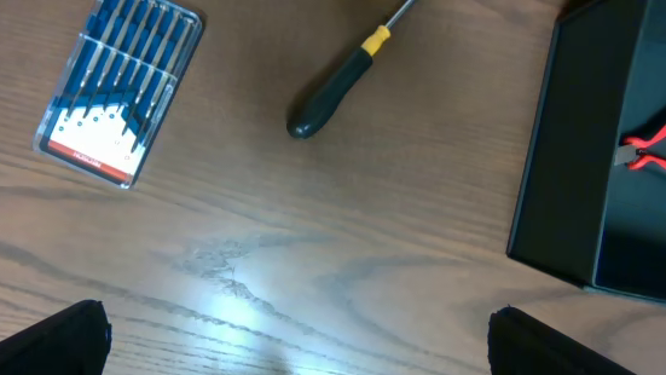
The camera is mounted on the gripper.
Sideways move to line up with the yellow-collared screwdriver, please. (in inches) 0.3 inches to the right
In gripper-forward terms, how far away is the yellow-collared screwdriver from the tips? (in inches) 7.5 inches
